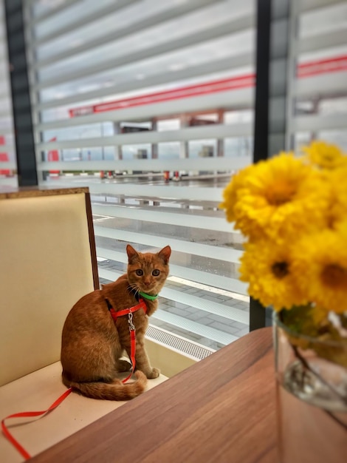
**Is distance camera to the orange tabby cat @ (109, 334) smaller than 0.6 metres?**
No.

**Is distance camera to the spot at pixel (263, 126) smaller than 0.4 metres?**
No.

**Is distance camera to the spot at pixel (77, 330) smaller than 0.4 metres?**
No.

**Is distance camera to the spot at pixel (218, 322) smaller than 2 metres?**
Yes.

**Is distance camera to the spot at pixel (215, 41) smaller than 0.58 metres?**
No.

